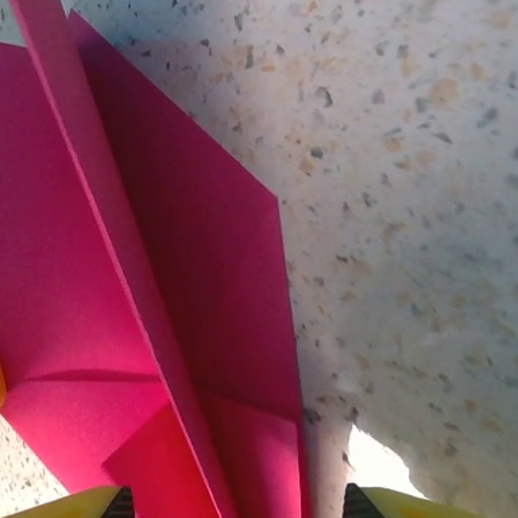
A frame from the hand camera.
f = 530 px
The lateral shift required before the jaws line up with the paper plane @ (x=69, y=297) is 1.7 in left.
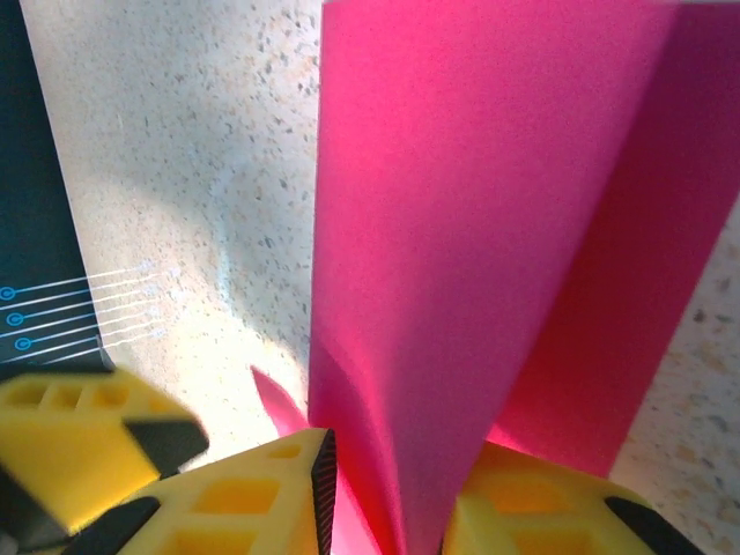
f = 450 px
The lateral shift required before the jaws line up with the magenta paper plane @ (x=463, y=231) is 0.6 in right.
